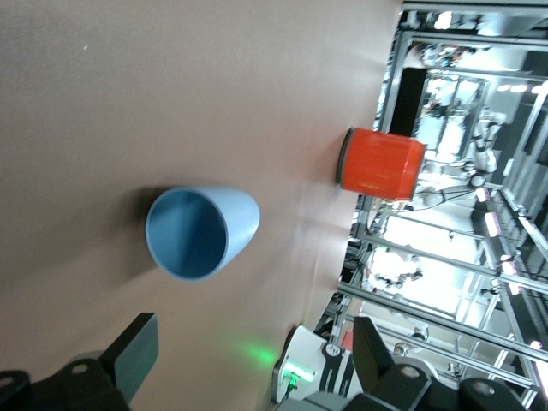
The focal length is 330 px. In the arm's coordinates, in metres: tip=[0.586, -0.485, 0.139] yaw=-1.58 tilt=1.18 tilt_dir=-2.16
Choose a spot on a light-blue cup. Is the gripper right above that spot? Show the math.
Light-blue cup: pixel (199, 227)
Spot straight below the gripper: (65, 252)
Gap right in the image ≈ 0.105 m
Gap up in the image ≈ -0.048 m, after correcting for the viewing angle (in raw pixels, the point is above the landing spot)
Image right, in the arm's axes = (cos(yaw), sin(yaw)) = (cos(-1.58), sin(-1.58)) = (-0.009, -1.000)
Image up, in the arm's axes = (-sin(yaw), cos(yaw)) = (1.000, -0.009)
Move = gap right · image right + gap up · image up = 0.105 · (-0.009, -1.000) + (-0.048) · (1.000, -0.009) = (-0.049, -0.105) m
Target = tip + move = (0.586, -0.485) + (-0.049, -0.105) = (0.537, -0.590) m
Distance to move = √((-0.049)² + (-0.105)²) = 0.116 m
Lined up (within 0.02 m)? 0.116 ≥ 0.02, so no
